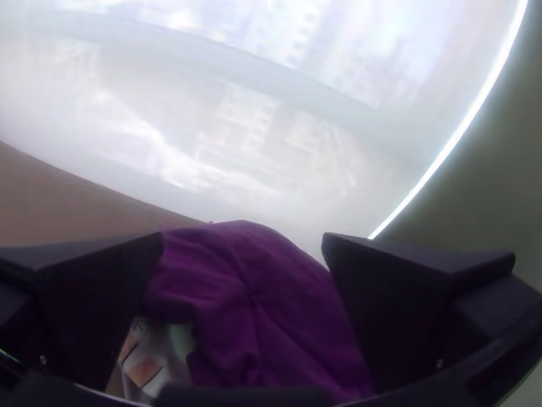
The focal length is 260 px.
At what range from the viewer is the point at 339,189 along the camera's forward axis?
59.6 cm

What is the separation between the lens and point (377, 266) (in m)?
0.072

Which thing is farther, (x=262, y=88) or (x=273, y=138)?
(x=273, y=138)

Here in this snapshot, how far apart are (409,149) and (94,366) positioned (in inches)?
23.93

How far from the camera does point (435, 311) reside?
0.159 ft

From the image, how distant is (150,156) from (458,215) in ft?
2.488

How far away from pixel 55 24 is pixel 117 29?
0.591 feet

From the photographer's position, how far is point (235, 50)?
0.386 meters

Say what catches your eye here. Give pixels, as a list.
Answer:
- purple garment [259, 309]

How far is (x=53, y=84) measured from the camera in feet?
1.293

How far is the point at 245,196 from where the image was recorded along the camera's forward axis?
0.614m

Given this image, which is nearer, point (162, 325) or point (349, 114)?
point (162, 325)

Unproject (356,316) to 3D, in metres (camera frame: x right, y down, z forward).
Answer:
(0.031, 0.041, 0.084)

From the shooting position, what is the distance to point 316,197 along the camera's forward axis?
0.611 metres

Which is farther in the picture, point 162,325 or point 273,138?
point 273,138

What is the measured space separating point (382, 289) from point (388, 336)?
0.015 m

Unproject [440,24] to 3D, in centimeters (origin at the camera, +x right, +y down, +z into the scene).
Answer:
(33.4, -31.4, 31.7)

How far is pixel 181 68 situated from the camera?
1.334ft
